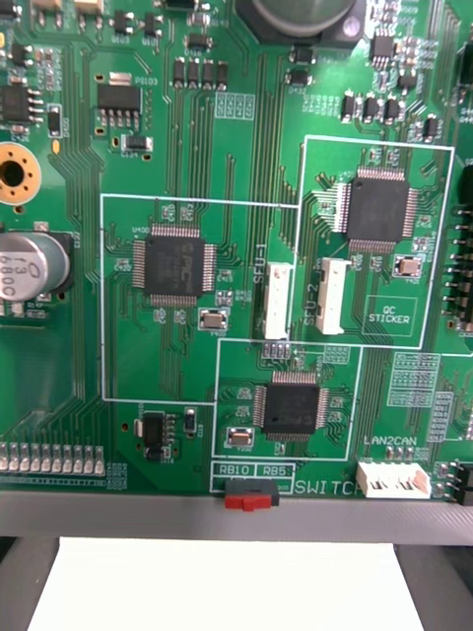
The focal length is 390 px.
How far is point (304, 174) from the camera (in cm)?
6.3
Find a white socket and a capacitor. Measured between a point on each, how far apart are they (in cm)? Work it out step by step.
White socket: pixel (393, 480), depth ≈ 7.4 cm
Capacitor: pixel (33, 261), depth ≈ 5.5 cm
Offset in the image plane ≈ 7.1 cm
Depth offset = 7.4 - 5.5 = 1.9 cm
Distance = sqrt(offset in the image plane^2 + depth offset^2) = sqrt(7.1^2 + 1.9^2) = 7.3 cm
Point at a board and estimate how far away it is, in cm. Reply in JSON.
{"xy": [159, 198], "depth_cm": 6.3}
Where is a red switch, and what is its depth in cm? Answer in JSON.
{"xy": [251, 500], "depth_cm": 7.0}
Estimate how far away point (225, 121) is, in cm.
6.1
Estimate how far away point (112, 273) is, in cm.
6.6
